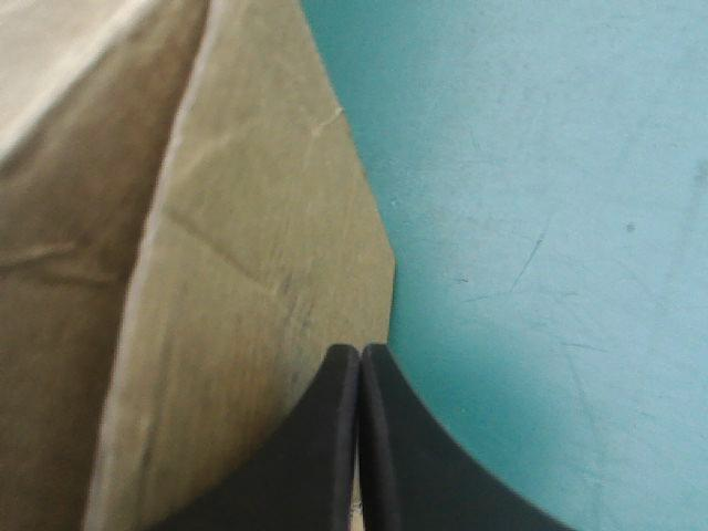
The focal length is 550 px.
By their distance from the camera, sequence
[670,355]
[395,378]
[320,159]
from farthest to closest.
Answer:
[670,355], [320,159], [395,378]

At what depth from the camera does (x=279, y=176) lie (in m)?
0.11

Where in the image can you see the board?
(256, 221)

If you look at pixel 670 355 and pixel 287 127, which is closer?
pixel 287 127

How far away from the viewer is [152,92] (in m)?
0.08

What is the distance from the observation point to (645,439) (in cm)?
21.8

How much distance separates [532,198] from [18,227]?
0.718 ft

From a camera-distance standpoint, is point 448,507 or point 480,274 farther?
point 480,274

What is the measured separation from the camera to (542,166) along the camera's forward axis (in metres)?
0.25

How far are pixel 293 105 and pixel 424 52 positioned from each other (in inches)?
6.83

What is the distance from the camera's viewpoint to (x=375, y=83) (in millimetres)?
272

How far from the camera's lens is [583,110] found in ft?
0.81

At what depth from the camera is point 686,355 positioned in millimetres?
221

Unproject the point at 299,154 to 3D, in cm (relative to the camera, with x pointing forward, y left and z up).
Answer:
(12.1, 1.2, 1.9)

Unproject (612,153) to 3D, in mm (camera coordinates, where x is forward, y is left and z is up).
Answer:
(241, -114, 38)

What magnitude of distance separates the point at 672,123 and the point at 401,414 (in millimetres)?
213

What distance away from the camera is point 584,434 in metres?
0.22

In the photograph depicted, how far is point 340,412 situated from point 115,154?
0.05 meters
